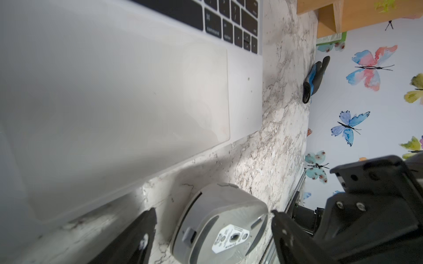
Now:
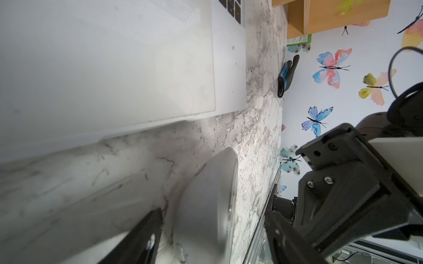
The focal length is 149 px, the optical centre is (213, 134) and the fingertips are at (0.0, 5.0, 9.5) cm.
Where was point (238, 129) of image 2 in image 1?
[254, 146]
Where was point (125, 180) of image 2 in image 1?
[158, 204]
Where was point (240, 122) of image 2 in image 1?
[257, 139]
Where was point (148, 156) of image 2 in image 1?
[174, 184]
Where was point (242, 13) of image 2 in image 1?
[259, 43]
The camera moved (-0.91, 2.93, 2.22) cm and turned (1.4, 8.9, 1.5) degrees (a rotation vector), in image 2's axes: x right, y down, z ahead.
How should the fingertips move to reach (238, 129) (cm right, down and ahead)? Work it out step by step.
Match in image 1: (254, 146)
Lens distortion: small, but non-square pixels can throw off triangulation
Depth ≈ 22.1 cm
Right of the camera = (x − centre x) × depth ÷ focal length = (238 − 213) × 22.1 ÷ 149 = 3.7 cm
Down from the camera = (y − centre y) × depth ÷ focal length = (129 − 134) × 22.1 ÷ 149 = -0.7 cm
From the fingertips = (right, down, depth) − fingertips = (3.7, -0.7, 22.1) − (0.0, 5.0, 9.5) = (3.7, -5.7, 12.6) cm
Between the fingers? no
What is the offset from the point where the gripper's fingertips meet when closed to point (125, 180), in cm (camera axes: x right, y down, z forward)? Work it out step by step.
Match in image 1: (158, 204)
Lens distortion: small, but non-square pixels can throw off triangulation
Depth ≈ 7.9 cm
Right of the camera = (x − centre x) × depth ÷ focal length = (125 − 213) × 7.9 ÷ 149 = -4.7 cm
Down from the camera = (y − centre y) × depth ÷ focal length = (180 − 134) × 7.9 ÷ 149 = 2.4 cm
From the fingertips = (right, down, depth) − fingertips = (-4.7, 2.4, 7.9) − (0.0, 5.0, 9.5) = (-4.7, -2.6, -1.6) cm
Between the fingers? no
